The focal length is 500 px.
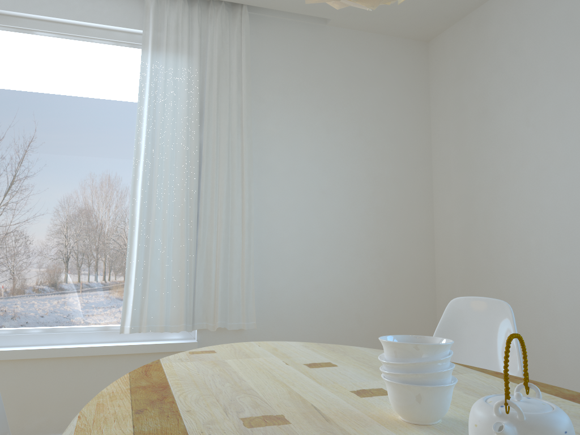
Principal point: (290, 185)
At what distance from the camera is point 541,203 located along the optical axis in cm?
274

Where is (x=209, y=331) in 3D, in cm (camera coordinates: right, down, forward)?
(-49, 89, 307)

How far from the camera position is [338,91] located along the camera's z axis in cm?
356

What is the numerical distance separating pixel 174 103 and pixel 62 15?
2.77 feet

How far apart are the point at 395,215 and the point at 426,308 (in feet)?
2.28

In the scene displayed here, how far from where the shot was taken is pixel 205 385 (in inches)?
49.9

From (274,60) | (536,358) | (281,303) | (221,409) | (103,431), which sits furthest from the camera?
(274,60)

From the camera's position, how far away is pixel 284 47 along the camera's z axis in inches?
137

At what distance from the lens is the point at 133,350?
2.87m

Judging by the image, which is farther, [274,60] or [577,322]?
[274,60]

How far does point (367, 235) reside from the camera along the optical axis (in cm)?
349

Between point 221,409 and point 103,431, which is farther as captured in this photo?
point 221,409

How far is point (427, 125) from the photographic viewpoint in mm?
3767

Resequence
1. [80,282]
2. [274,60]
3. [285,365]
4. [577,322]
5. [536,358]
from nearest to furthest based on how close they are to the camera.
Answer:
[285,365] < [577,322] < [536,358] < [80,282] < [274,60]

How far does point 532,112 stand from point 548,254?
2.62 feet

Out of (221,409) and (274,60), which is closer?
(221,409)

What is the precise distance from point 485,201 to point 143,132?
217 centimetres

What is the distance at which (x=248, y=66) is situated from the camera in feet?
10.8

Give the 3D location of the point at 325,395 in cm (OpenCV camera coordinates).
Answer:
(8, 50, 119)

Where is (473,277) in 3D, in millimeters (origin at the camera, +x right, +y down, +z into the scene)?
(1185, 593, 3231)

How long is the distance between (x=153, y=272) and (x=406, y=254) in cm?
175

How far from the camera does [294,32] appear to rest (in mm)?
3515

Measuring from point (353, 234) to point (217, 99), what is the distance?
4.22ft
